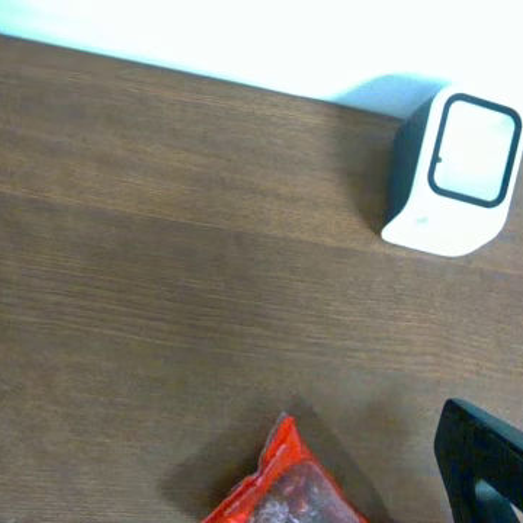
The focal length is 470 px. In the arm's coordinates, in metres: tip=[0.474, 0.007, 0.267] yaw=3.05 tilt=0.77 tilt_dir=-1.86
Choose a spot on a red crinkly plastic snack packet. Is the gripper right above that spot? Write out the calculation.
Red crinkly plastic snack packet: pixel (289, 494)
Where the gripper would land: (138, 413)
Offset right in the picture ≈ 0.106 m
Offset up in the picture ≈ -0.053 m
Picture right, in the arm's axes = (cos(yaw), sin(yaw)) = (cos(3.05), sin(3.05)) = (-0.996, 0.091)
Picture up, in the arm's axes = (-sin(yaw), cos(yaw)) = (-0.091, -0.996)
Move = offset right × picture right + offset up × picture up = 0.106 × (-0.996, 0.091) + (-0.053) × (-0.091, -0.996) = (-0.101, 0.062) m
Target = tip + move = (0.474, 0.007) + (-0.101, 0.062) = (0.373, 0.069) m
Distance to move = √((-0.101)² + 0.062²) = 0.119 m
Lined up (within 0.02 m)? 0.119 ≥ 0.02, so no
